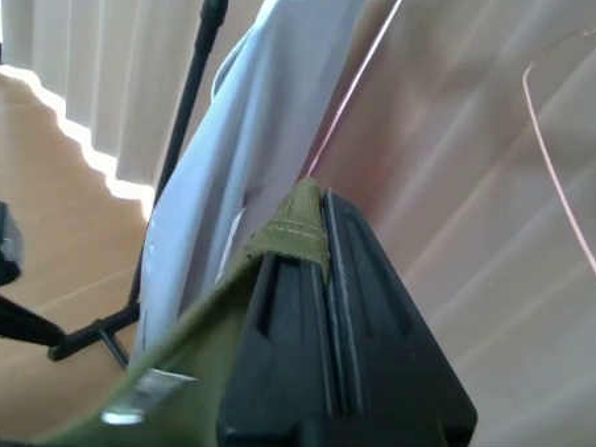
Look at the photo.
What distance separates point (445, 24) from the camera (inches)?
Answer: 22.1 in.
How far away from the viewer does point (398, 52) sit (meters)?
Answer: 0.609 m.
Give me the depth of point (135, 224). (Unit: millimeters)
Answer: 1159 mm.
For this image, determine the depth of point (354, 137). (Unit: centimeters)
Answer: 70.6 cm.
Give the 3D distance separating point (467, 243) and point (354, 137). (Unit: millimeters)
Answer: 247 mm.
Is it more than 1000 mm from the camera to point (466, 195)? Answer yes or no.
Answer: No.
